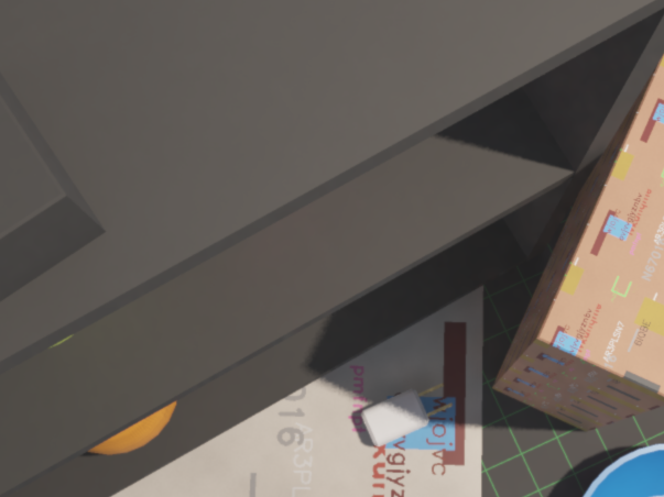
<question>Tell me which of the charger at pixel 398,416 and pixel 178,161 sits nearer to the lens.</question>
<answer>pixel 178,161</answer>
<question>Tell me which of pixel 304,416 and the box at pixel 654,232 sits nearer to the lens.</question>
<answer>box at pixel 654,232</answer>
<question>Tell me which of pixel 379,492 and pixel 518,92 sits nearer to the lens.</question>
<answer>pixel 518,92</answer>
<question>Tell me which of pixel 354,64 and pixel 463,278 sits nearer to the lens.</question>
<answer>pixel 354,64</answer>
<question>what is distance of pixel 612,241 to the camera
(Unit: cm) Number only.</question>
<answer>48.8</answer>
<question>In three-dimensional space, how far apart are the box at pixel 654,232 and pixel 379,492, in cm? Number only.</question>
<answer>27.6</answer>
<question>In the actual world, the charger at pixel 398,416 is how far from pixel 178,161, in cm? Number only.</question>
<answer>38.7</answer>
